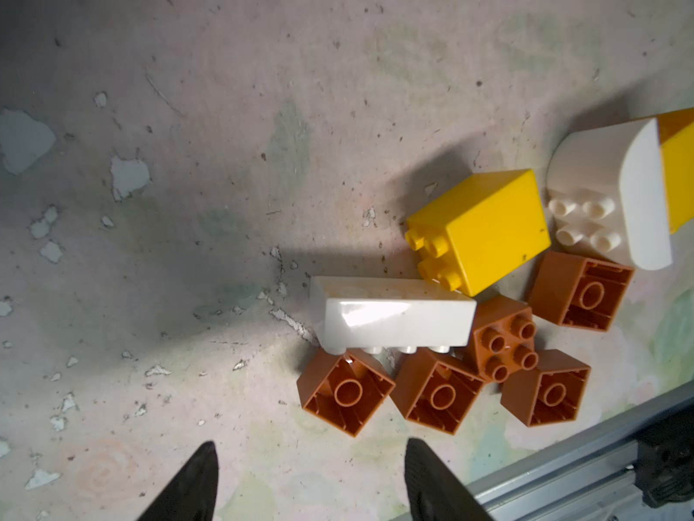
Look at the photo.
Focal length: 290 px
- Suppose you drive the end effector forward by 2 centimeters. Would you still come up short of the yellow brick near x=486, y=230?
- Yes
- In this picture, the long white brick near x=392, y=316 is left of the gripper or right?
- Right
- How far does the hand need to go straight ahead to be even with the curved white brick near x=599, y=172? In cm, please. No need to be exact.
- Approximately 7 centimeters
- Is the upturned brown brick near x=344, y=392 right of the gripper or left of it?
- Right
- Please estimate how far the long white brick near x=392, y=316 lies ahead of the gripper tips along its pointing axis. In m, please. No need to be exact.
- Approximately 0.04 meters
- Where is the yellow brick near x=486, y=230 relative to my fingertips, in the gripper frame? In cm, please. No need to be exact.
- Right: 7 centimeters, up: 5 centimeters, forward: 5 centimeters
